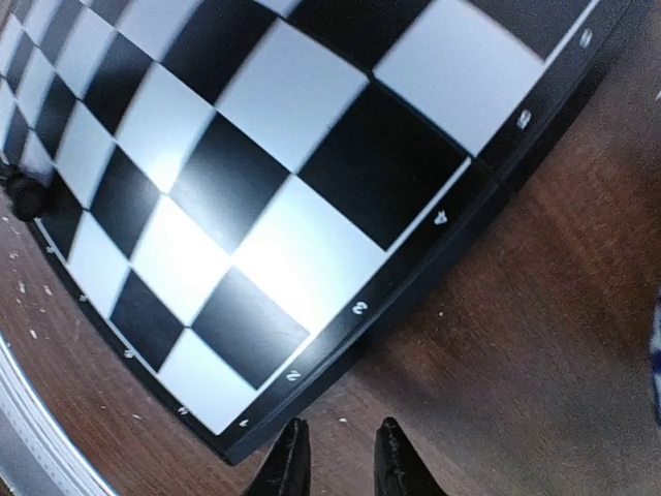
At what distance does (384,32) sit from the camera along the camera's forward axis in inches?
3.05

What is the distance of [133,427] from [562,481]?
0.707 ft

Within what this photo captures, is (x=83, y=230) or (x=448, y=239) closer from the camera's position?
(x=448, y=239)

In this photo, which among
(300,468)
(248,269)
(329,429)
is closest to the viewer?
(300,468)

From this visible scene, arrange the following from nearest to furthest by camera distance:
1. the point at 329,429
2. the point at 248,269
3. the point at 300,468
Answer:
the point at 300,468 → the point at 248,269 → the point at 329,429

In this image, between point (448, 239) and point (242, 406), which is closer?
point (448, 239)

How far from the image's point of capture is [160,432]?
0.15 meters

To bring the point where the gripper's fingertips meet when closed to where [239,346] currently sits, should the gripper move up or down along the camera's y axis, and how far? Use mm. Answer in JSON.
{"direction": "up", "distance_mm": 23}

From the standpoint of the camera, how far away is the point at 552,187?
0.09m

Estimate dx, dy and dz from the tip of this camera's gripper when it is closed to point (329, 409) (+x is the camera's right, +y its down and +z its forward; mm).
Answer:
(-4, 6, 28)

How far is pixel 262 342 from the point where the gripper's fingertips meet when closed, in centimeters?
3.6

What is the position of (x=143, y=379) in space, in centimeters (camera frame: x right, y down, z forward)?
(-7.8, 5.5, 12.1)

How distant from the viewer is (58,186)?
0.379 feet

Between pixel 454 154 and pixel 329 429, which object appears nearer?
pixel 454 154

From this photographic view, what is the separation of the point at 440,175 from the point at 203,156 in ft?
0.22

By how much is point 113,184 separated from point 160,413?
0.371 ft

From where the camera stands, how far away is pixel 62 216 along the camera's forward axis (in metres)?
0.12

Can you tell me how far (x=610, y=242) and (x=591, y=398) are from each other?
0.06m

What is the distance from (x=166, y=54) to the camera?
93 mm

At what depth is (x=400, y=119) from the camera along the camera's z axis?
81mm

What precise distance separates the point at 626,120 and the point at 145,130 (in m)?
0.15

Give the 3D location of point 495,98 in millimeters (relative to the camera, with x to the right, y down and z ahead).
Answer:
(39, -36, 75)

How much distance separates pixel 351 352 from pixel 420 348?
2.6 centimetres

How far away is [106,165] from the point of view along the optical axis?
0.348ft

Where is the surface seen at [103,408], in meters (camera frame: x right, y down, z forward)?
(-0.138, 0.097, 0.161)

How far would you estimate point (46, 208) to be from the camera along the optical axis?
0.12 m

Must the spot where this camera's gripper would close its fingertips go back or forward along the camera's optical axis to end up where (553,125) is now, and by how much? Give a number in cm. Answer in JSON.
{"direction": "back", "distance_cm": 2.1}
